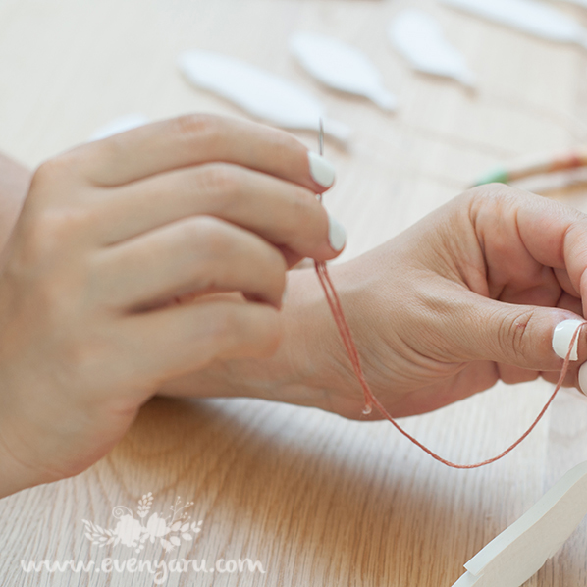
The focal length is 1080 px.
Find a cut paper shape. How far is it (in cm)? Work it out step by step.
Pixel: (258, 91)
Edges: (180, 58), (348, 133)
Size in pixels = √((348 − 180)² + (133 − 58)²) = 184 px
Physical size ≈ 8.6 cm
Distance from the camera = focal length × physical size ÷ size in pixels = 1080 × 8.6 ÷ 184 = 50.5 cm
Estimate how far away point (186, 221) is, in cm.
25.3
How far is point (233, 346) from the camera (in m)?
0.260
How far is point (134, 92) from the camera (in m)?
0.500
